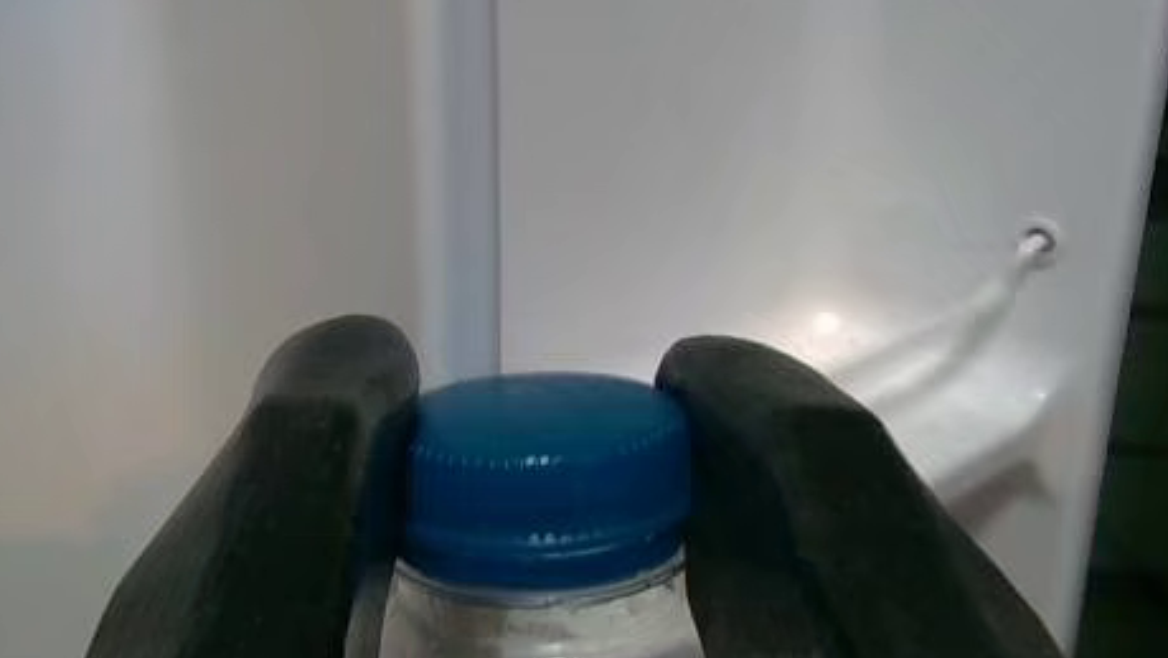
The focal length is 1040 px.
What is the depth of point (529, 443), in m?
0.09
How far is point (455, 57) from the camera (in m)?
0.12
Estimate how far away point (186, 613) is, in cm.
6.2
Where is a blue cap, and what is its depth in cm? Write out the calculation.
Position in the image: (542, 471)
Edges: (410, 482), (689, 482)
Size in the image = 689 − 410 = 279 px
Actual size ≈ 2.4 cm
Depth = focal length × actual size ÷ size in the image = 1040 × 2.4 ÷ 279 = 8.9 cm
